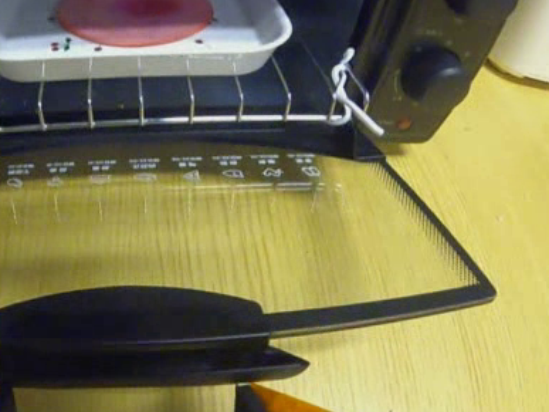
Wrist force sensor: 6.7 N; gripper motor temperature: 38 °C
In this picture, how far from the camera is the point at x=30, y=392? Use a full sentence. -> The point at x=30, y=392 lies at roughly 169 mm from the camera.
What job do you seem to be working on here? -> Loading or unloading a toaster oven
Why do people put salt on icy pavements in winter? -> Salt lowers the freezing point of water, which helps the ice melt.
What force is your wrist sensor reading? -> My wrist sensor is reading 6.7 N.
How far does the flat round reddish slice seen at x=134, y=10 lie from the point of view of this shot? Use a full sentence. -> Relative to the camera, the flat round reddish slice seen at x=134, y=10 sits at a depth of 219 mm.
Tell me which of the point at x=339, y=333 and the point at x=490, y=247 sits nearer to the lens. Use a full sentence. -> Between the point at x=339, y=333 and the point at x=490, y=247, the lens is nearest to the point at x=339, y=333.
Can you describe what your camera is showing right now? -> A black toaster oven with its glass door open sits on a light wooden surface, with a white tray holding a round red item on its wire rack.
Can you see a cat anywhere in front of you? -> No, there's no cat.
